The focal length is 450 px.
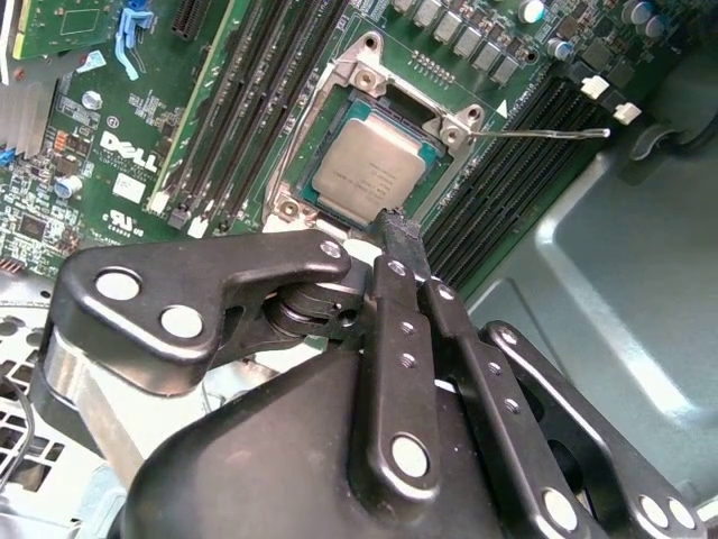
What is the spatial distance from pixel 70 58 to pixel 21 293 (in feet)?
0.56

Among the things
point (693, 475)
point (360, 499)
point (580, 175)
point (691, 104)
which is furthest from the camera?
point (580, 175)

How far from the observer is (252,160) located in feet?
0.67

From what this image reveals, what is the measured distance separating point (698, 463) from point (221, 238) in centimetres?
14.1

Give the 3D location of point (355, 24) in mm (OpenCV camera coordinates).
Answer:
(-1, -100, 181)

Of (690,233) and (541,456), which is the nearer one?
(541,456)

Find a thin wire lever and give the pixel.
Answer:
(539, 134)

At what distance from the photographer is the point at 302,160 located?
0.689 ft

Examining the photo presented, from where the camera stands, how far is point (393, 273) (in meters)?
0.12

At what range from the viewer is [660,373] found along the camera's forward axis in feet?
0.48

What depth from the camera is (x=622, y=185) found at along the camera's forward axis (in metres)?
0.20

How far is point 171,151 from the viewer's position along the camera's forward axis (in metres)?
0.17

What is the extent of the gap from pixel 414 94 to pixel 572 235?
0.10 meters

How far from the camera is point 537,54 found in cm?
19.0

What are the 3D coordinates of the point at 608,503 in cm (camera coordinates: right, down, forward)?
(4.9, 4.7, 8.7)

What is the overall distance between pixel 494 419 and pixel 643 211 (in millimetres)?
149

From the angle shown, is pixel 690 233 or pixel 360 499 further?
pixel 690 233

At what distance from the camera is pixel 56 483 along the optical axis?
0.738 feet
